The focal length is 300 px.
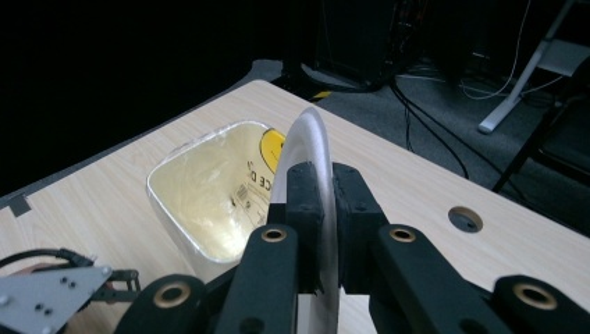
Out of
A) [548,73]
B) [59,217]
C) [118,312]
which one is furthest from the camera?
[548,73]

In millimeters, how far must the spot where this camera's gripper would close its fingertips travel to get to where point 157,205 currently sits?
245

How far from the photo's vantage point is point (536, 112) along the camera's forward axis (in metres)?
1.749

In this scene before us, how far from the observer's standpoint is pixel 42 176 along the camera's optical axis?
1.208 m

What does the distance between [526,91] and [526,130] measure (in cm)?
30.8

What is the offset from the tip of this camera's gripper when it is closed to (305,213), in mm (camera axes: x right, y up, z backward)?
(-6, -5, 35)

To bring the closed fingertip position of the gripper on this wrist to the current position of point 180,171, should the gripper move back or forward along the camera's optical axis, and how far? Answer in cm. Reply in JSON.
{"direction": "forward", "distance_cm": 24.9}

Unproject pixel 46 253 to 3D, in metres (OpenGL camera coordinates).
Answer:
(-0.229, -0.081, -0.277)

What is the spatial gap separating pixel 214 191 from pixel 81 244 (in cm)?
21.5

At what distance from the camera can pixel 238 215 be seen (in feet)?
1.445

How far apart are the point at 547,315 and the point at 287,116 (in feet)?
2.032

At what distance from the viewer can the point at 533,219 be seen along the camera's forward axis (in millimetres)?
459

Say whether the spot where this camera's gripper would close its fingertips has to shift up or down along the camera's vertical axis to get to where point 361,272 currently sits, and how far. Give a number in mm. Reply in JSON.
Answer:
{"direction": "down", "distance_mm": 21}

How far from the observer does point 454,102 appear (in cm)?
182.1

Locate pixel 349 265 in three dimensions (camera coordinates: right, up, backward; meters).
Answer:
(0.015, -0.026, -0.080)

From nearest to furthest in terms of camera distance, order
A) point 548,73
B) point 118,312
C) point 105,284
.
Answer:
1. point 105,284
2. point 118,312
3. point 548,73

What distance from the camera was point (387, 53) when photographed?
1812 millimetres

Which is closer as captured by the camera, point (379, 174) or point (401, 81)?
point (379, 174)

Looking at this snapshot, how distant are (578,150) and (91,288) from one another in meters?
1.183

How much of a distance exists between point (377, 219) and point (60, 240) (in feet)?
1.709

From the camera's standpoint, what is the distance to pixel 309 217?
0.254 feet

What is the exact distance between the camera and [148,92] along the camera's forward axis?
1.282m

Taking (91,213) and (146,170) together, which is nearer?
(91,213)

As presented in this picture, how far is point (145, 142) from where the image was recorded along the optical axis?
0.591 metres

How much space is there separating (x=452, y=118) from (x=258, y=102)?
55.60 inches

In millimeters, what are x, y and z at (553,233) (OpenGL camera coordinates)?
(380, -98, -441)

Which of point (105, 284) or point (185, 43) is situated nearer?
point (105, 284)
